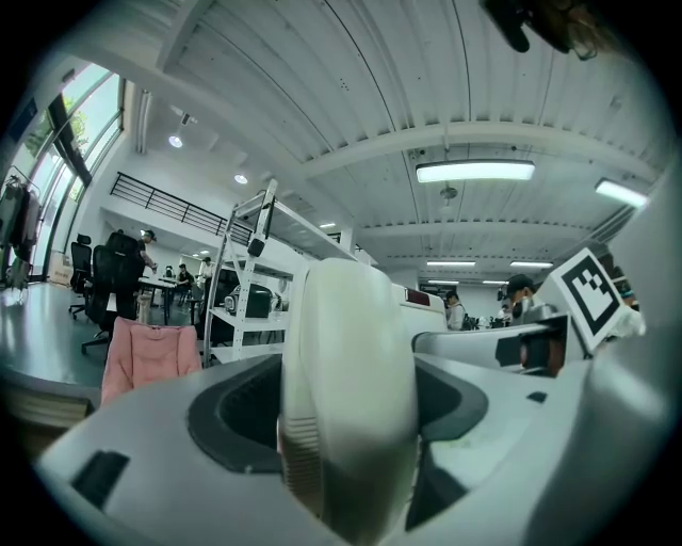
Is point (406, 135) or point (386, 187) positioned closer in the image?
point (406, 135)

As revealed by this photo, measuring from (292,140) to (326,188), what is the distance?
0.922 m

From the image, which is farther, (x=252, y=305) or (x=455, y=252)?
(x=455, y=252)

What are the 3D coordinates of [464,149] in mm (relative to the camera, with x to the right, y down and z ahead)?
(1274, -1303, 1205)

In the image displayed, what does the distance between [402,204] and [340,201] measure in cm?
103.0

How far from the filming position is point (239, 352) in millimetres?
787

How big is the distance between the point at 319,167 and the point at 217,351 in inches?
83.99

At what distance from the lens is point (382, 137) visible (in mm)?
1296

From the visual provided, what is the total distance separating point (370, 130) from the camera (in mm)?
1287

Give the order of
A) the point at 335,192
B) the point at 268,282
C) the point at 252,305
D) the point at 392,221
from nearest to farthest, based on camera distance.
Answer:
the point at 252,305, the point at 335,192, the point at 392,221, the point at 268,282

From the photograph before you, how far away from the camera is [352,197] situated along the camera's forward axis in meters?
2.481

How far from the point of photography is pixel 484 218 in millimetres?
2196

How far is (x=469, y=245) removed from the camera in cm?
325.7

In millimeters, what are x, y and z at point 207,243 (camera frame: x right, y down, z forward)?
(-5452, -1181, 5271)

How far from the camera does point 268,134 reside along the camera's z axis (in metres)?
1.345

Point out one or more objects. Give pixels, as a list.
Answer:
- cream handset [352,352]

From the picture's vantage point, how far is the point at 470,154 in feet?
4.012

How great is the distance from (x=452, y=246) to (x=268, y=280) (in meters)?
5.487
